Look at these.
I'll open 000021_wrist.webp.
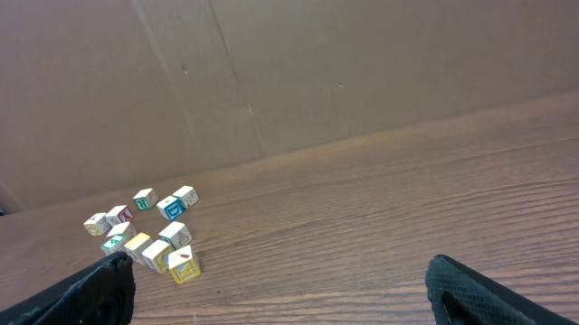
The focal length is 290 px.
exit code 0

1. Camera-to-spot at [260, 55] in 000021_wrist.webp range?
about 564 mm
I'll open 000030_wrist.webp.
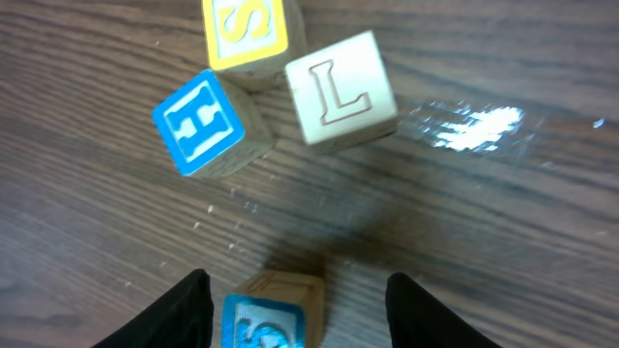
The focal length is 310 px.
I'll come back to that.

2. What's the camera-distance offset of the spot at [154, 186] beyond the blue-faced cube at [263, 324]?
about 64 mm
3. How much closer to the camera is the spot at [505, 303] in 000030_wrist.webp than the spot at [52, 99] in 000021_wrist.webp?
562 mm
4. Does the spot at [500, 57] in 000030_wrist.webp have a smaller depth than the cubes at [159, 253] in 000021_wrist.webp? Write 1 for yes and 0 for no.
1
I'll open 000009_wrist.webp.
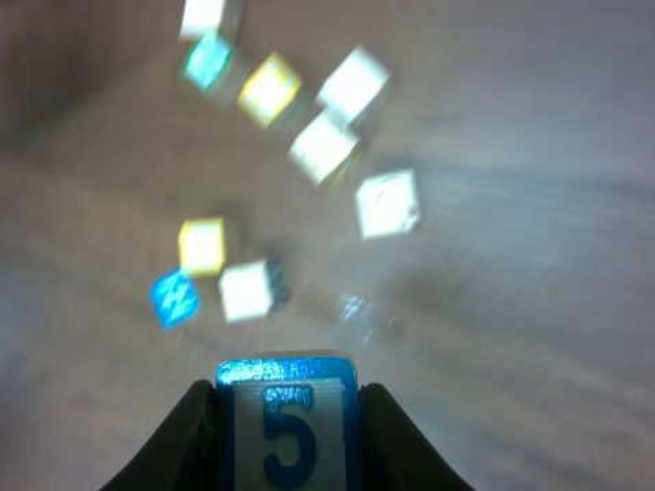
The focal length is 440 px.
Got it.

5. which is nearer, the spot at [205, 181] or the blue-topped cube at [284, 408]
the blue-topped cube at [284, 408]
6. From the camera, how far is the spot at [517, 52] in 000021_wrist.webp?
about 507 mm
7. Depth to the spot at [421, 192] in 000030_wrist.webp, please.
about 122 mm
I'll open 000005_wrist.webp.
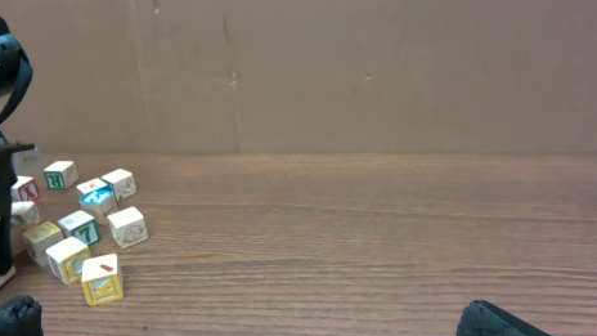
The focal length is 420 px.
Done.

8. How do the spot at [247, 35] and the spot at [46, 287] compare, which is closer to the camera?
the spot at [46, 287]
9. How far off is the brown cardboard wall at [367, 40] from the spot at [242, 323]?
about 396 mm
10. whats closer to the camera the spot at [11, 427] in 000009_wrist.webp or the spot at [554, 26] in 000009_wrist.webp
the spot at [554, 26] in 000009_wrist.webp
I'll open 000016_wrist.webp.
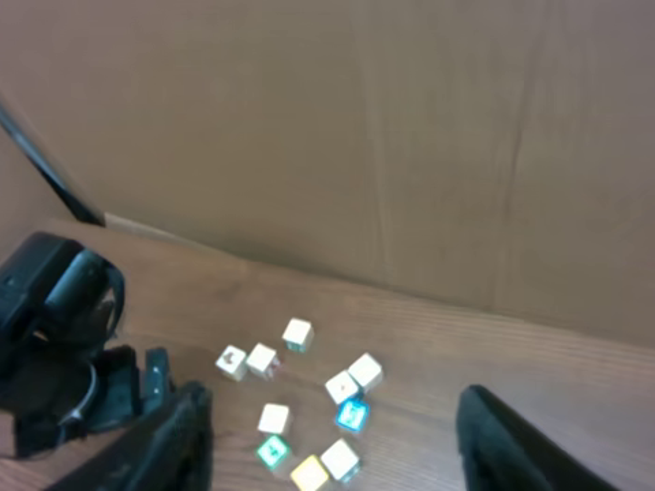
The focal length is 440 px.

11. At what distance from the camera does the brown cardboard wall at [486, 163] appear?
about 426 mm
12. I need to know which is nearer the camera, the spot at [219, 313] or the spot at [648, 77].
the spot at [648, 77]
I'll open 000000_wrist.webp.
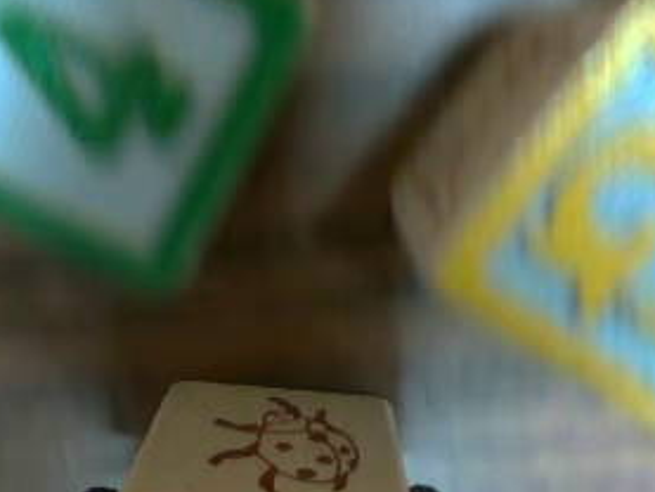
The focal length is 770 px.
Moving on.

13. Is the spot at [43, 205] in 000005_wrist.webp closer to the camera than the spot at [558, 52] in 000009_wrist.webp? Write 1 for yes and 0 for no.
0
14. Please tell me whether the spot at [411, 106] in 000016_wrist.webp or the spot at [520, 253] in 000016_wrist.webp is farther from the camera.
the spot at [520, 253] in 000016_wrist.webp
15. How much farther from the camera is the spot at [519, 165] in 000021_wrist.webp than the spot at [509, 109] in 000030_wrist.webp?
268 mm
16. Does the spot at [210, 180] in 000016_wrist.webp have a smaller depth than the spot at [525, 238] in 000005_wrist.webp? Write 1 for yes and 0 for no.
0
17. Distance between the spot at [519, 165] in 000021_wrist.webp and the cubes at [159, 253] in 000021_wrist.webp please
about 494 mm
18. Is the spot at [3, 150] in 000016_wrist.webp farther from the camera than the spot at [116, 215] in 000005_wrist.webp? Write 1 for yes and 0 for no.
1
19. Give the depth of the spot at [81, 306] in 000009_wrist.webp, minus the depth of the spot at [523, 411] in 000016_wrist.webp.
-148 mm
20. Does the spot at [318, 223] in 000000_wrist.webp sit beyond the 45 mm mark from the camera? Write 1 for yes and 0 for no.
1
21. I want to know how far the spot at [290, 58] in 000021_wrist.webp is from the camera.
about 560 mm
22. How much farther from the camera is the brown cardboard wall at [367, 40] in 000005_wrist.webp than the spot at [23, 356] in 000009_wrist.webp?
198 mm
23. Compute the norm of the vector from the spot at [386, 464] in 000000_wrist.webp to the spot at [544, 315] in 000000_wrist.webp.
about 27 mm
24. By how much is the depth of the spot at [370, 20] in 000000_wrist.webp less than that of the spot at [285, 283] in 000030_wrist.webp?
21 mm
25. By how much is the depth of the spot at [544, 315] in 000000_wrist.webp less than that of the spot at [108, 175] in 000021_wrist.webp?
687 mm
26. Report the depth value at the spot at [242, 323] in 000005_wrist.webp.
about 335 mm
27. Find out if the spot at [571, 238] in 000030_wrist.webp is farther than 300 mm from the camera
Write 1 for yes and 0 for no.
0
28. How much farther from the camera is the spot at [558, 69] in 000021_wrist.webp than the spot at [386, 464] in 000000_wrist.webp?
424 mm
